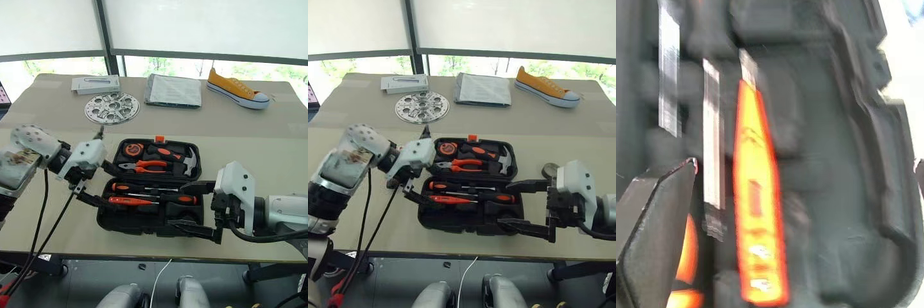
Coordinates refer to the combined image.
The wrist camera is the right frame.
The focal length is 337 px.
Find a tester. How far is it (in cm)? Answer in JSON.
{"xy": [756, 227], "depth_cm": 14.8}
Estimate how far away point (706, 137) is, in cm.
16.5
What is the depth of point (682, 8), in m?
0.191
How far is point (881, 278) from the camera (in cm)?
15.4
